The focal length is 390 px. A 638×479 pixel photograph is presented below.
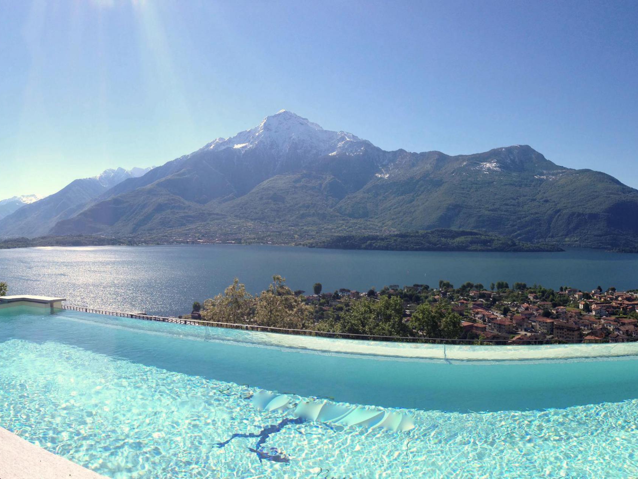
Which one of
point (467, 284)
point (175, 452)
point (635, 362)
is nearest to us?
point (175, 452)

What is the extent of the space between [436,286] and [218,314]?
1942 inches

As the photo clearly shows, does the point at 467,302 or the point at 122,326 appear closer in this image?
the point at 122,326

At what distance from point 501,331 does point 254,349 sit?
85.0ft

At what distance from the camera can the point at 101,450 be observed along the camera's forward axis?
4.80 metres

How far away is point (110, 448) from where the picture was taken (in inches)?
191

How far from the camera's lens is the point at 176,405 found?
6.14 meters

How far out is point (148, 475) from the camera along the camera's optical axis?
171 inches

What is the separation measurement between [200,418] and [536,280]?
6996 centimetres

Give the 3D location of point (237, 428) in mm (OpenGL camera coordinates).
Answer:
(-1130, -2647, -5465)

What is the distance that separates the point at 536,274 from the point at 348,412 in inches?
2963

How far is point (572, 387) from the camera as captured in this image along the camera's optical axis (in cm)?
694

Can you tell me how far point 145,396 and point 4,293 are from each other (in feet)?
75.9

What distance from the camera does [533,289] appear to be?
169ft

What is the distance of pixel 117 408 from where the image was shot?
5.92 metres

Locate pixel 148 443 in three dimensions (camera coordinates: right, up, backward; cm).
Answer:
(-217, -260, -498)

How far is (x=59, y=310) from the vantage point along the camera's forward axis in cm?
1263

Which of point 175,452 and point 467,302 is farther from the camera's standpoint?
point 467,302

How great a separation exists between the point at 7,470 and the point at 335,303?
37.9m

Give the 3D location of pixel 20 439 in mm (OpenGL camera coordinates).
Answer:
(-2670, -1792, -3526)

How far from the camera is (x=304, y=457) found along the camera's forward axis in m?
4.76

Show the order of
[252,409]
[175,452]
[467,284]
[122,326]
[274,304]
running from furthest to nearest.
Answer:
[467,284], [274,304], [122,326], [252,409], [175,452]
